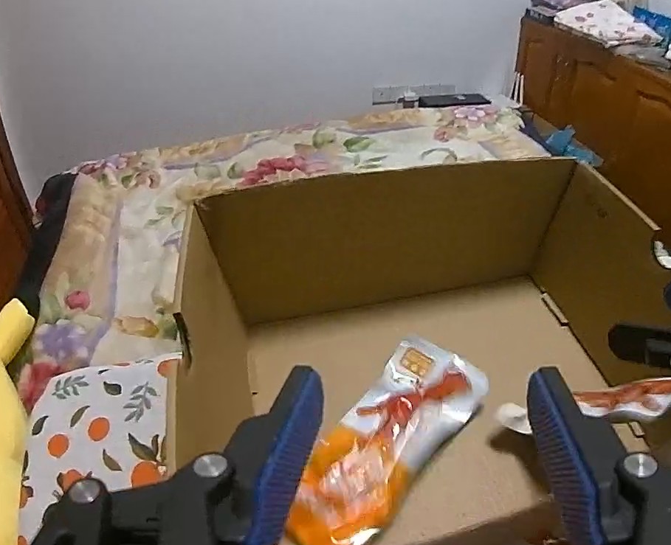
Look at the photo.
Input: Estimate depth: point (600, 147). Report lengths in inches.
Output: About 63.1 inches.
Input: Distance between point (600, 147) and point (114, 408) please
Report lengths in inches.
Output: Looks like 75.2 inches.
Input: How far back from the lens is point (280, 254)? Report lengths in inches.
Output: It's 13.3 inches away.
